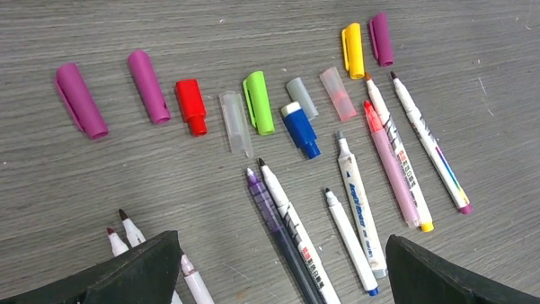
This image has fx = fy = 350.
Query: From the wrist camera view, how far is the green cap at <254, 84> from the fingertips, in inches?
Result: 5.0 in.
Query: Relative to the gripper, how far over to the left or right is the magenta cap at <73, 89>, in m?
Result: 0.117 m to the left.
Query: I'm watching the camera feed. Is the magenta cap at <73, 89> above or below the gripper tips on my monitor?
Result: Above.
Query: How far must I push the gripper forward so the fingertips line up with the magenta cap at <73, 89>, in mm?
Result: 88 mm.
